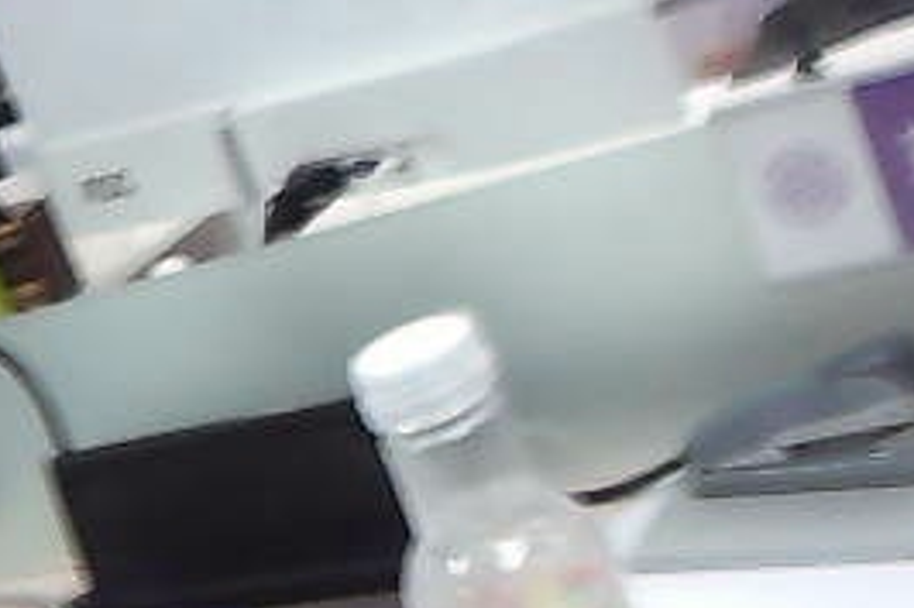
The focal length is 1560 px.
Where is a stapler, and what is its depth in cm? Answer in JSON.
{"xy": [867, 424], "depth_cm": 67.3}
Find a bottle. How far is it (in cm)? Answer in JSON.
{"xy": [517, 606], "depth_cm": 44.5}
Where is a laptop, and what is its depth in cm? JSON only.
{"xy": [242, 544], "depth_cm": 84.1}
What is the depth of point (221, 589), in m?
0.852
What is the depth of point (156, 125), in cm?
108.3
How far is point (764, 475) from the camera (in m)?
0.702
